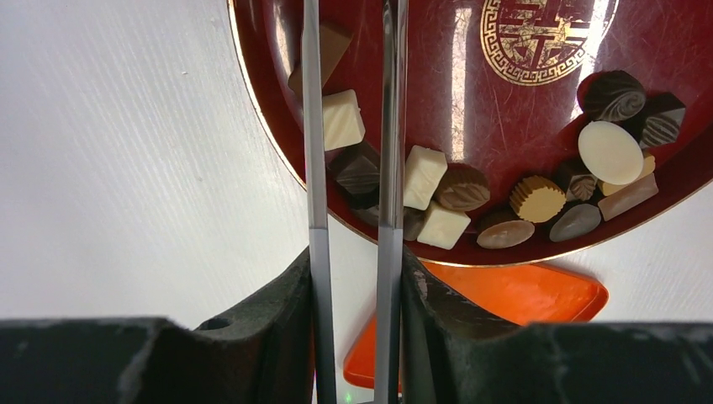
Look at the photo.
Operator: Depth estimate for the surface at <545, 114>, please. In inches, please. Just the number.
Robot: 8.3
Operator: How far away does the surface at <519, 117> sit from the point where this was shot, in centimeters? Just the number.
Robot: 21.0
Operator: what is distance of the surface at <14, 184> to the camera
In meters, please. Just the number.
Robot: 0.206
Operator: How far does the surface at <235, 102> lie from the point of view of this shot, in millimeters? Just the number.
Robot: 193
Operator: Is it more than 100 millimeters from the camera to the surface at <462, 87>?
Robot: Yes.
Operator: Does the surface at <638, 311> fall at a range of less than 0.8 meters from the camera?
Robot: Yes.
